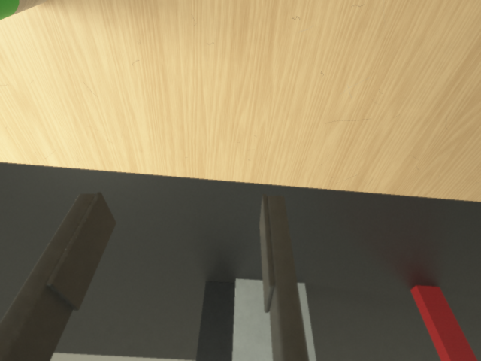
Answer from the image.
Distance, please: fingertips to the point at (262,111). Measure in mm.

About 186 mm from the point at (262,111).

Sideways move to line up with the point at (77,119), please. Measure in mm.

I'd say 154 mm to the left.

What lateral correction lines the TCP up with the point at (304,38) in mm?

77 mm to the right, approximately.

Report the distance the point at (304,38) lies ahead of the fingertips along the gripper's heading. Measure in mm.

It's 172 mm.

